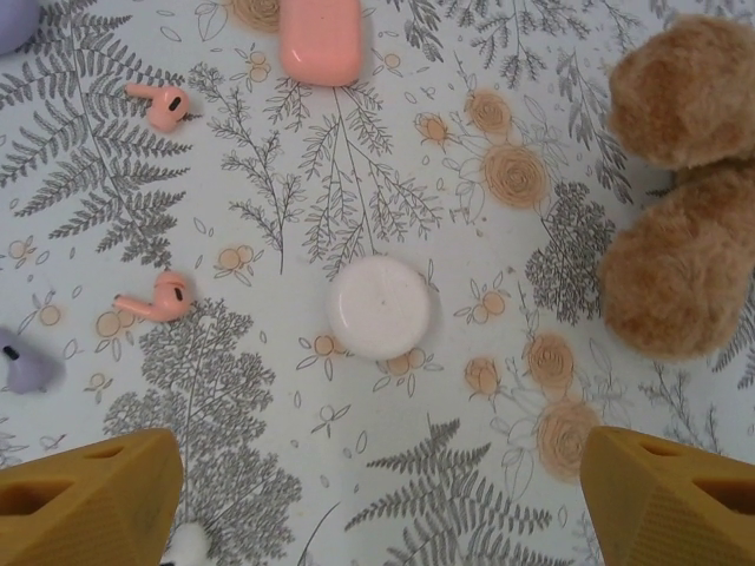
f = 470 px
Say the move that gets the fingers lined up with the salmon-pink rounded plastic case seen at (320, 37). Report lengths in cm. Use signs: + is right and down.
[-3, -8]

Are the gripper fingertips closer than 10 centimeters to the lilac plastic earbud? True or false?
false

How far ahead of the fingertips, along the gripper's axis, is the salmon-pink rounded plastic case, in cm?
20

